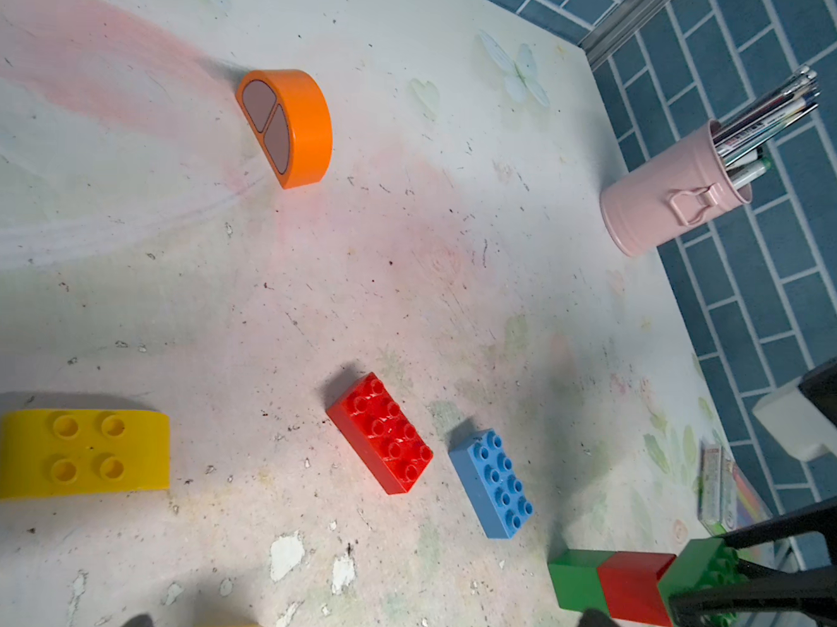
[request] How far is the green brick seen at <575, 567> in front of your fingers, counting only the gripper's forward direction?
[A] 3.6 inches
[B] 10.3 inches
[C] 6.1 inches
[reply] C
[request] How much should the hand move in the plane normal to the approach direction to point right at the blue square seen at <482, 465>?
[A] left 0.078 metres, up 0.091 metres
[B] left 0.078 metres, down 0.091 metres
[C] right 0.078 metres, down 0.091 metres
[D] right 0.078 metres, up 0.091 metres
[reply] C
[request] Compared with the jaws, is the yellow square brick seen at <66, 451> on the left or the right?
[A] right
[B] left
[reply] B
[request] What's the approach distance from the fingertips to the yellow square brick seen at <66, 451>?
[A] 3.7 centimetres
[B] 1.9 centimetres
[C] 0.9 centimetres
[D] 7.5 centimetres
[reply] D
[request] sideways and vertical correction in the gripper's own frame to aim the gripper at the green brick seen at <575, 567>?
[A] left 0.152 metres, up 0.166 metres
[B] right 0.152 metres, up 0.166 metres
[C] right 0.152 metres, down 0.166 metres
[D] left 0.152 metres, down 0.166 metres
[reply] C
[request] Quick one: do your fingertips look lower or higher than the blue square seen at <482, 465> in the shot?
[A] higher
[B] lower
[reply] B
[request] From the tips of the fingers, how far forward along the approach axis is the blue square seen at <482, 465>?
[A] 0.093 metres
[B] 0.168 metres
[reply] B
